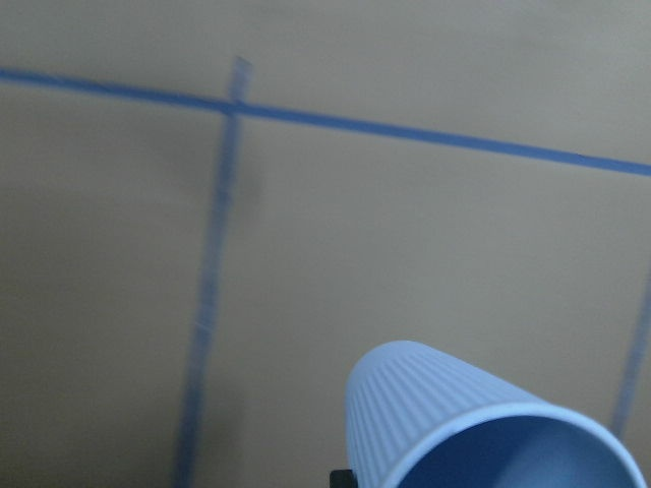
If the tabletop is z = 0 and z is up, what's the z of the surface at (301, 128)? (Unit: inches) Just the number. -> 0.0
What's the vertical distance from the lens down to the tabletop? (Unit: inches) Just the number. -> 15.2
